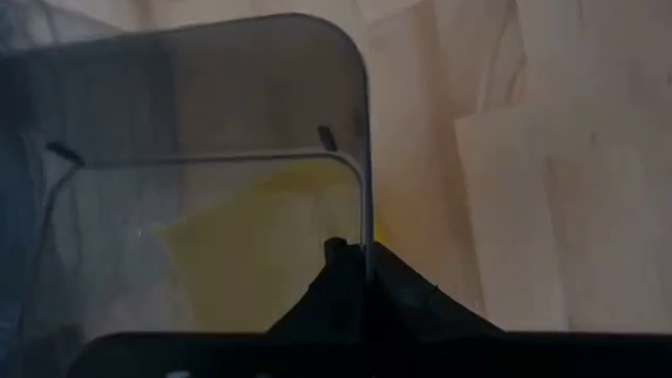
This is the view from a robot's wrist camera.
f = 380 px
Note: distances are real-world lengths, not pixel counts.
- Next, the distance between the spot at pixel (612,229) and the spot at pixel (373,59).
- Roughly 17.8 cm.
- What distance separates the spot at pixel (48,17) from the camera?
- Roughly 41.3 cm.
- What depth does the camera see the spot at pixel (612,229) at?
- Roughly 21.3 cm.
- Work out how far the spot at pixel (558,112) is from the camera's viewpoint.
- Roughly 21.8 cm.
- What's the z-distance of the spot at pixel (666,123) from the camera?
- Roughly 19.8 cm.
- Okay, how far behind the spot at pixel (583,61) does the spot at pixel (373,59) sit?
- Roughly 5.1 cm.
